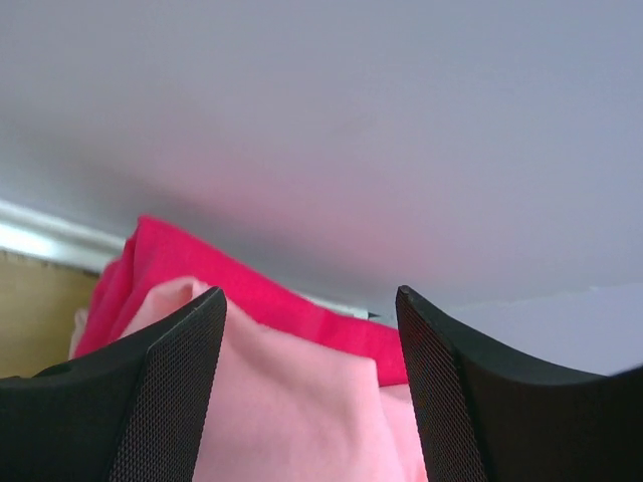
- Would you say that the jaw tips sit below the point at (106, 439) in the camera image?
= no
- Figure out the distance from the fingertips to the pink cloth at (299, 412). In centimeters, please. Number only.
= 5.5
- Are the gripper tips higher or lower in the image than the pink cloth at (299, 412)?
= higher
